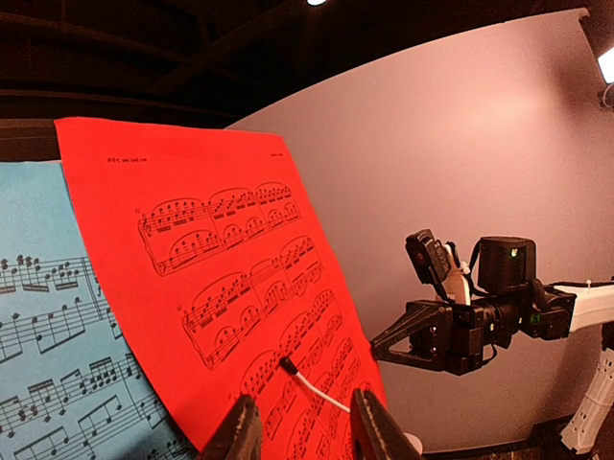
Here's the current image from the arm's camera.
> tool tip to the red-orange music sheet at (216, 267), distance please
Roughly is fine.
The gap is 0.09 m.
